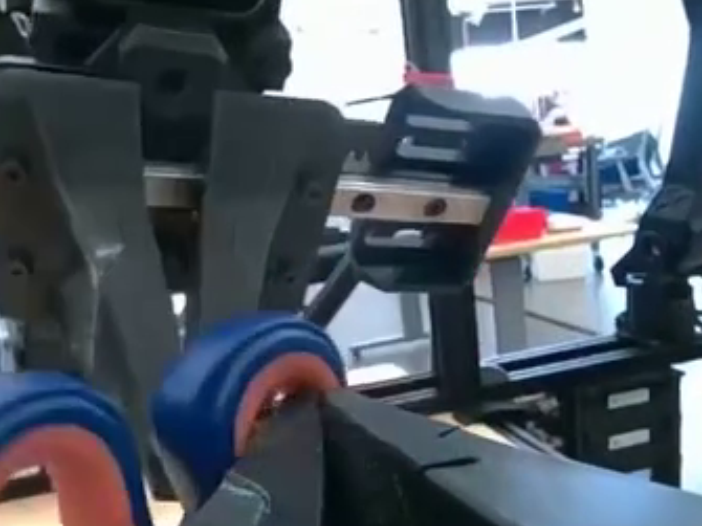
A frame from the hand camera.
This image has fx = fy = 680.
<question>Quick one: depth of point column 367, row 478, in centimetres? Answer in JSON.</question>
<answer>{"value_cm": 7.8}</answer>
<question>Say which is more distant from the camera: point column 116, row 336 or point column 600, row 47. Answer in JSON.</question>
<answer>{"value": "point column 600, row 47"}</answer>
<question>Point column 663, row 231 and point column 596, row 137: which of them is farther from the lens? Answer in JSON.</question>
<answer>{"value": "point column 596, row 137"}</answer>
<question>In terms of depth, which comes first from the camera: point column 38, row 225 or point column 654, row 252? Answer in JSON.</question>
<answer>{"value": "point column 38, row 225"}</answer>
